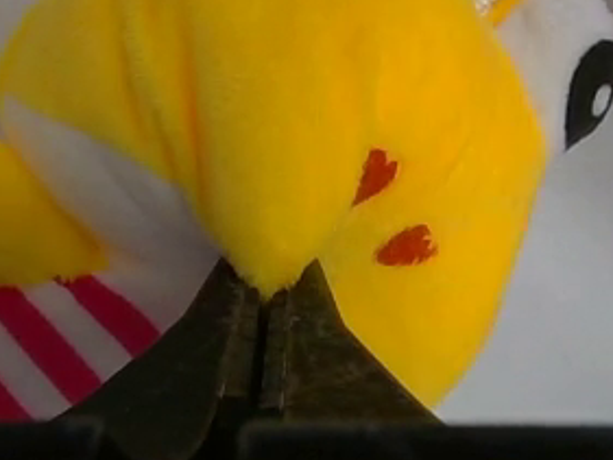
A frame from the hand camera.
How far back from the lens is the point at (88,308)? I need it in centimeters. Approximately 14.3 cm.
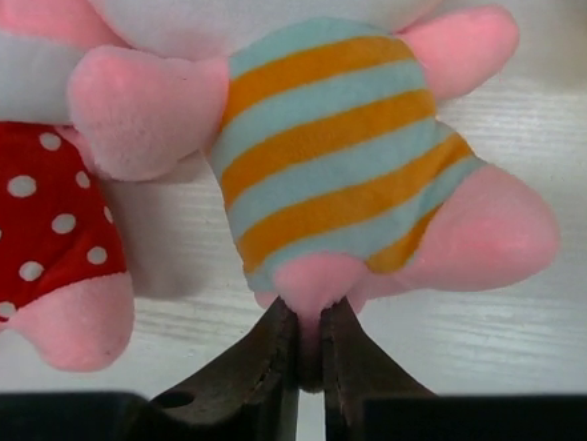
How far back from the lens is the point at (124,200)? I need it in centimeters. Approximately 24.6 cm.
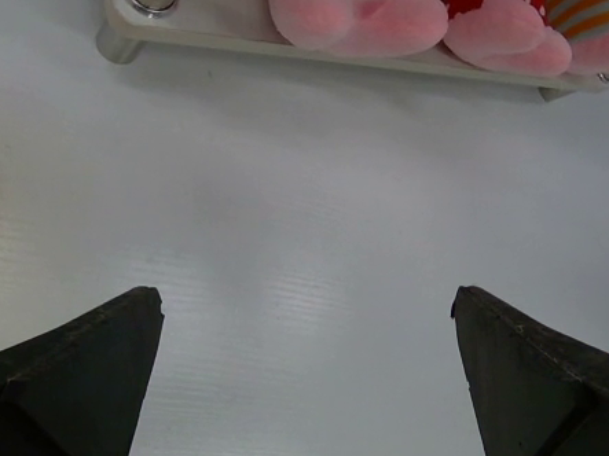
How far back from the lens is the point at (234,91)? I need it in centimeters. Approximately 37.1 cm.
